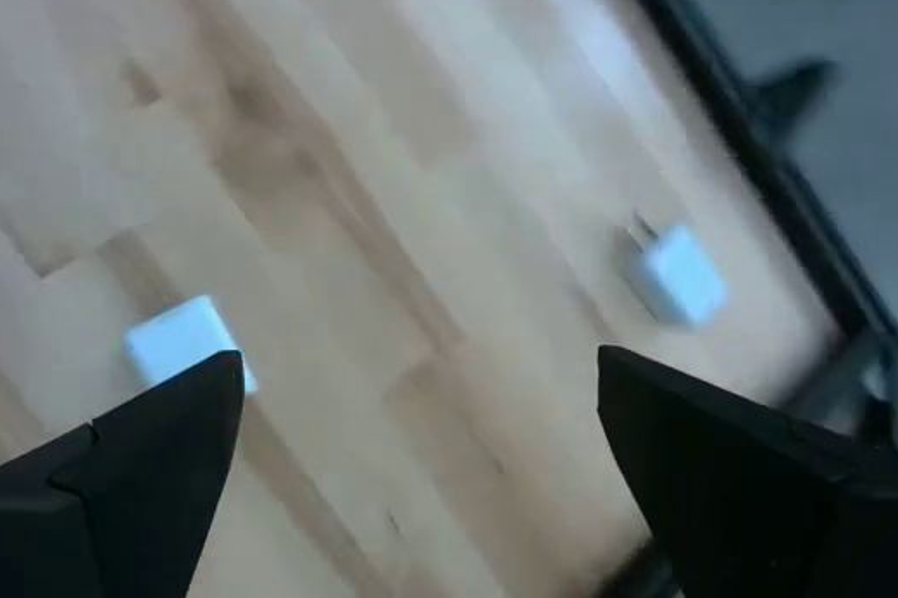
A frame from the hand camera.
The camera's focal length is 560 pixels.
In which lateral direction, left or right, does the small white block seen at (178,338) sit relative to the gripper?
left
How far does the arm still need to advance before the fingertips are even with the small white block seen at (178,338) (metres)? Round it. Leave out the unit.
0.10
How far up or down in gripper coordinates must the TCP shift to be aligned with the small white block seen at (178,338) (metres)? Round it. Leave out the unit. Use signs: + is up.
-0.04
